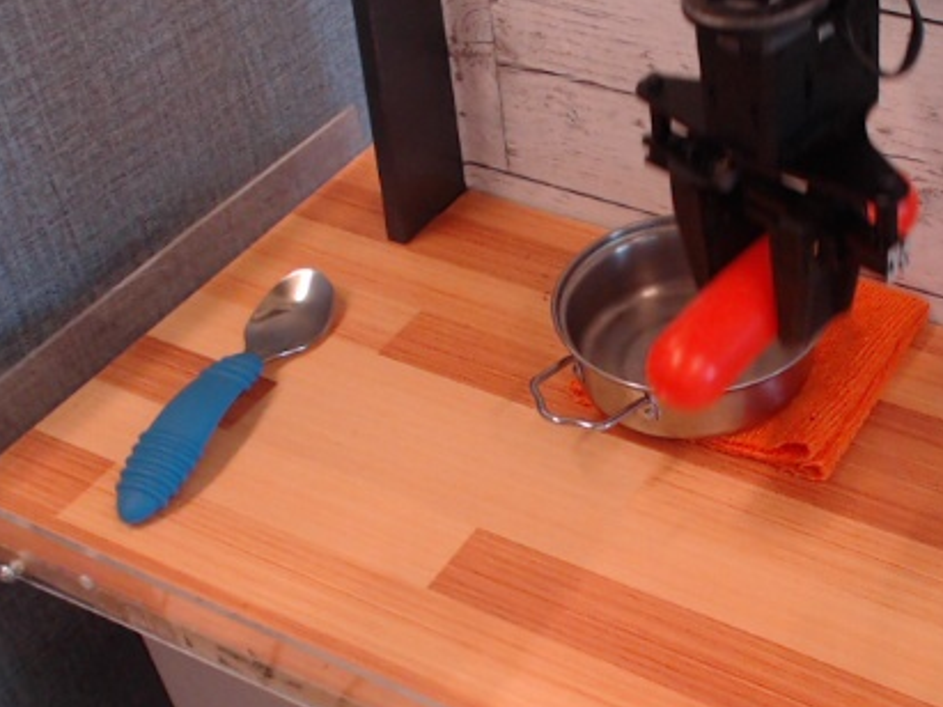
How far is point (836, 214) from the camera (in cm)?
39.2
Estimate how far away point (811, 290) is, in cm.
40.3
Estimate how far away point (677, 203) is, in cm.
42.7
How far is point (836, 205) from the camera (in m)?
0.390
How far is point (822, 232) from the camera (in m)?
0.392
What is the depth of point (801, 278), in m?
0.401
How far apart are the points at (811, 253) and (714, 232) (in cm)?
4.8
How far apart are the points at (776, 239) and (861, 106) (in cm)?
4.6
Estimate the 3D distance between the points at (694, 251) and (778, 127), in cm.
6.4
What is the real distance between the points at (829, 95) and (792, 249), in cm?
4.3
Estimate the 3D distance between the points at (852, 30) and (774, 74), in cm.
3.1
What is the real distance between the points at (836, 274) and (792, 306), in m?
0.020
